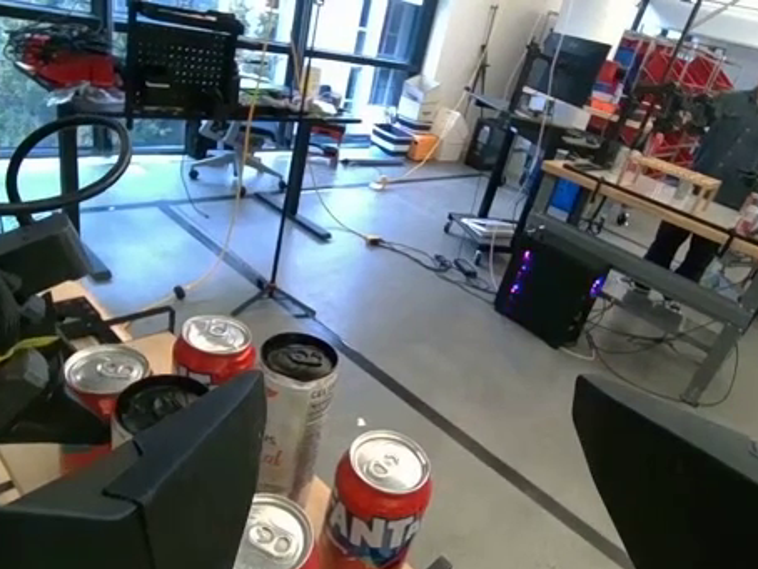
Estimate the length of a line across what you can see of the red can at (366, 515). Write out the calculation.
Actual size ≈ 6.0 cm
Opposite edges: (329, 507), (418, 528)
Size in the image = √((418 − 329)² + (528 − 507)²) = 91 px
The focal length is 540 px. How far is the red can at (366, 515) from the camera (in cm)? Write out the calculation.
Distance = focal length × actual size / size in the image = 540 × 6.0 / 91 = 35.6 cm
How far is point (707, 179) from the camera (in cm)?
265.0
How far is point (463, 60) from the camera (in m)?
5.800
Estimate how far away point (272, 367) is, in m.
0.363
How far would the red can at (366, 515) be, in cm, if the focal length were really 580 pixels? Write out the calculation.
Distance = focal length × actual size / size in the image = 580 × 6.0 / 91 = 38.2 cm
